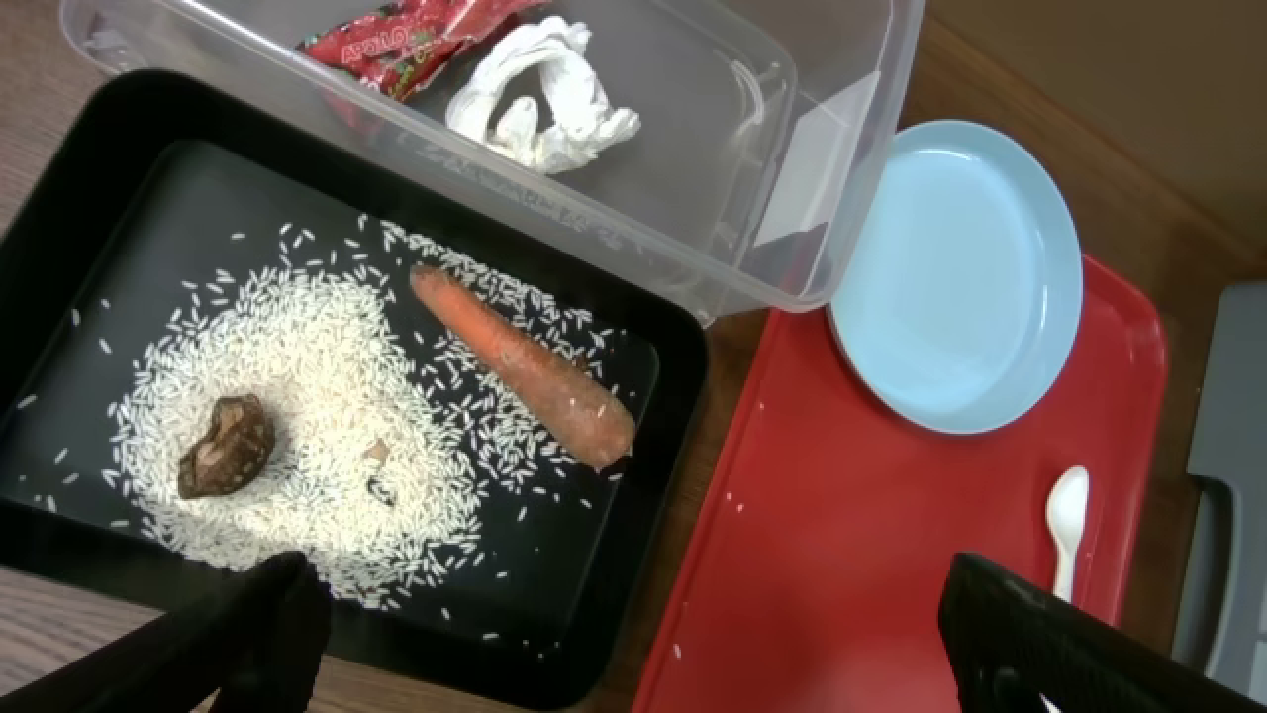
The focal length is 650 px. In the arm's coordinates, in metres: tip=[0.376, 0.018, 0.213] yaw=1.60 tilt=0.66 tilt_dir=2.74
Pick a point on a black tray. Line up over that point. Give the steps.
Black tray: pixel (183, 169)
Where the gripper would land: (484, 490)
Offset right in the image ≈ -0.137 m
Offset up in the image ≈ 0.140 m
Image right, in the arm's axes = (cos(yaw), sin(yaw)) = (cos(1.60), sin(1.60)) = (-0.029, 1.000)
Image up, in the arm's axes = (-sin(yaw), cos(yaw)) = (-1.000, -0.029)
Move = offset right · image right + offset up · image up = -0.137 · (-0.029, 1.000) + 0.140 · (-1.000, -0.029) = (-0.136, -0.141) m
New position = tip + move = (0.376, 0.018) + (-0.136, -0.141) = (0.240, -0.123) m
Distance to move = √((-0.136)² + (-0.141)²) = 0.196 m
Lined up already (within 0.02 m)? 0.196 ≥ 0.02, so no
